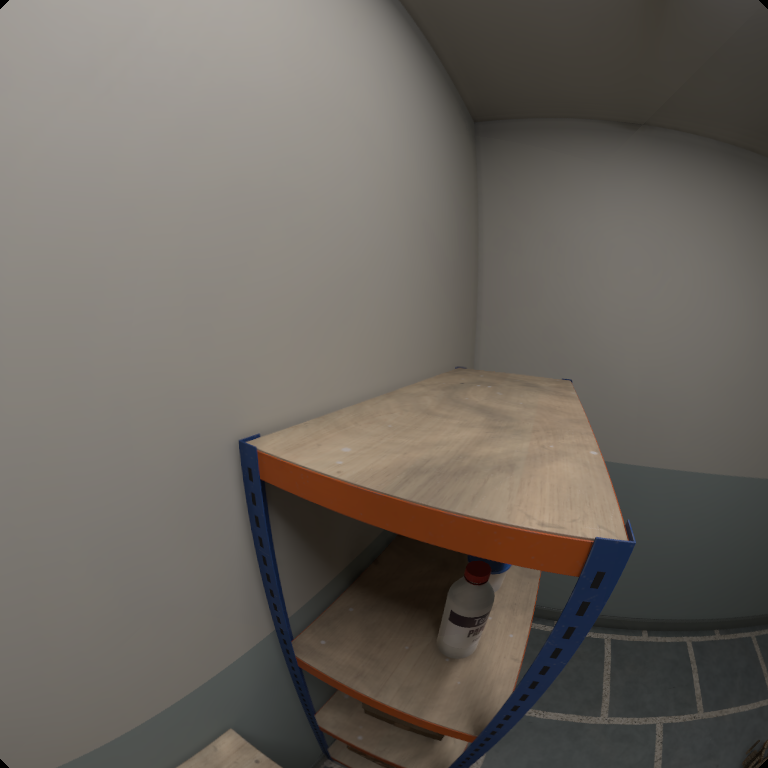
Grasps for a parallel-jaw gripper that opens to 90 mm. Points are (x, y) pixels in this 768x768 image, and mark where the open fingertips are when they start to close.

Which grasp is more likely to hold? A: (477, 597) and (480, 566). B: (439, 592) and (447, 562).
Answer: A

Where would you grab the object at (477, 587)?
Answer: [[455, 576], [492, 575]]

